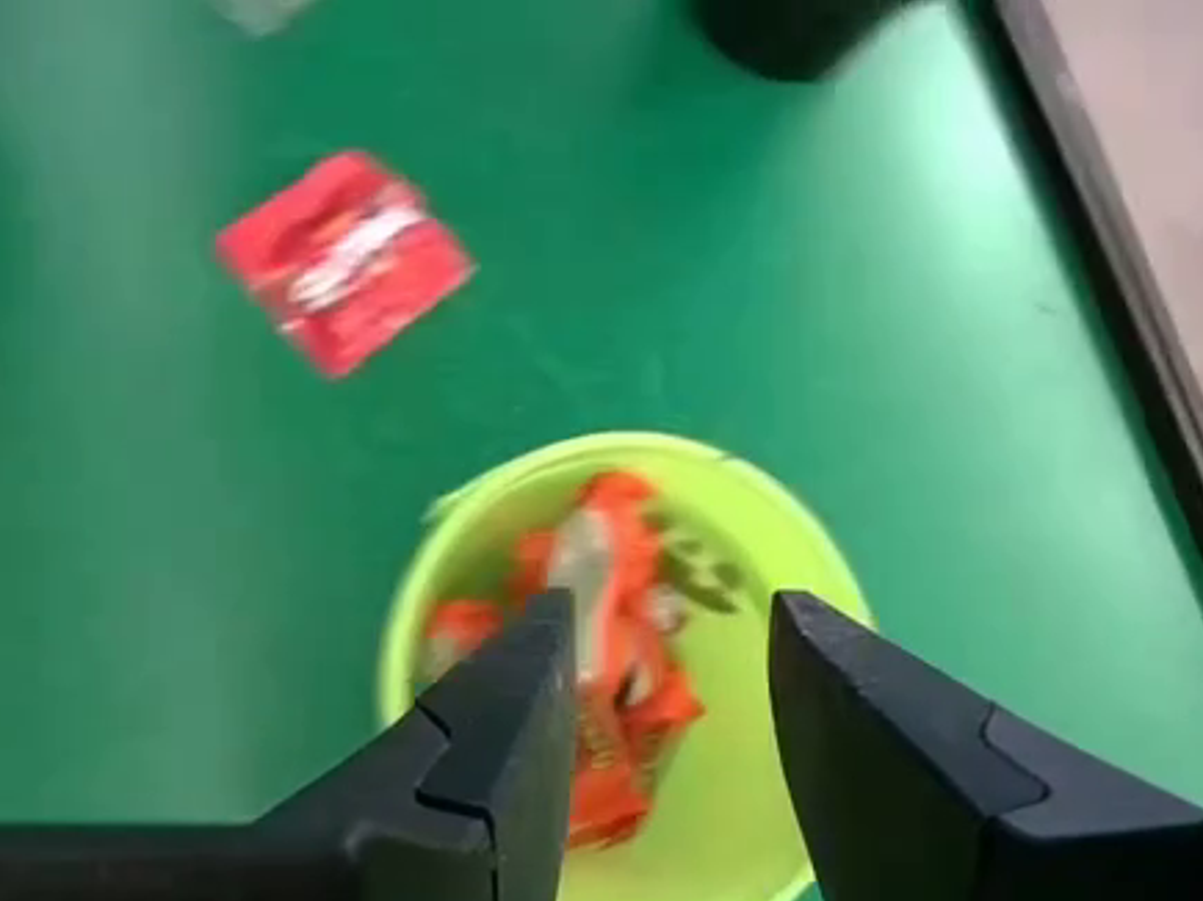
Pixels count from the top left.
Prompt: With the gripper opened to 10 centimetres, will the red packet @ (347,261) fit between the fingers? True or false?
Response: True

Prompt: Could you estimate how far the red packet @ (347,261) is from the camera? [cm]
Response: 37.2

